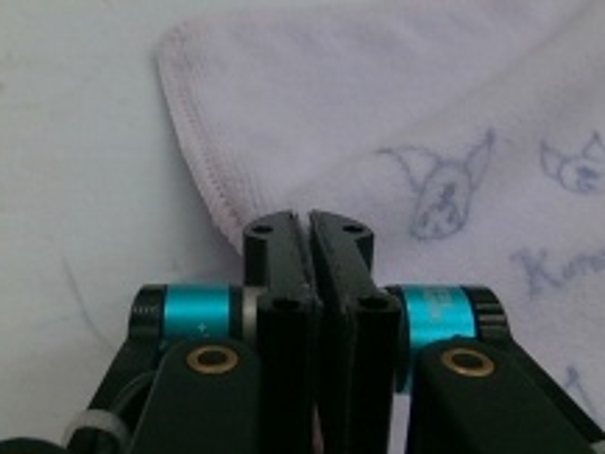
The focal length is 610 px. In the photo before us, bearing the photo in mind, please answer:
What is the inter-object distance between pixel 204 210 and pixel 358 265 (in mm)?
63

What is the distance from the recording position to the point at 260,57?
179 millimetres

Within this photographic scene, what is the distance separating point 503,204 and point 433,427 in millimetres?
105

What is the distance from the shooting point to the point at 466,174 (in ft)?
0.54

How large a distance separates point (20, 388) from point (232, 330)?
0.06 metres

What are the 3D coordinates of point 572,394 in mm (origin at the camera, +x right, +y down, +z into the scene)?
(57, 36, 134)

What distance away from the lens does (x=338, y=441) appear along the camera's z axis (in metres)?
0.08

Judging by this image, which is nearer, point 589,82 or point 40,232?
point 40,232

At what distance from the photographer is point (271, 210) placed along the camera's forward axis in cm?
13.9

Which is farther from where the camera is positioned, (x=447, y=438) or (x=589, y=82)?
(x=589, y=82)

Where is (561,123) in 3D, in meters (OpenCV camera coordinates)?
(0.076, -0.030, 0.186)

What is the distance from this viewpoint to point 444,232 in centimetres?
15.0

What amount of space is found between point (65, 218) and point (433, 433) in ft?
0.33

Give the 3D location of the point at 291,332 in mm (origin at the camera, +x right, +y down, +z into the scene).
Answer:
(-2, 14, 80)

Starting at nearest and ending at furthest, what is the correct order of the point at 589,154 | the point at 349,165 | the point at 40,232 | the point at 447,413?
the point at 447,413, the point at 40,232, the point at 349,165, the point at 589,154

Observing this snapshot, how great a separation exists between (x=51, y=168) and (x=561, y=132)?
0.14 metres

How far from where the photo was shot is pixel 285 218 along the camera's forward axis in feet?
0.37

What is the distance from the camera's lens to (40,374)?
0.380 ft

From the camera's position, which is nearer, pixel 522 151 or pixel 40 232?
pixel 40 232

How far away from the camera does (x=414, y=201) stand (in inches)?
6.00

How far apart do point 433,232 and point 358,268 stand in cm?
6.4

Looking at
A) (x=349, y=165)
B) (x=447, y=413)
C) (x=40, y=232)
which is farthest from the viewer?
(x=349, y=165)

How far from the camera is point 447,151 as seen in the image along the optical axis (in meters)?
0.17
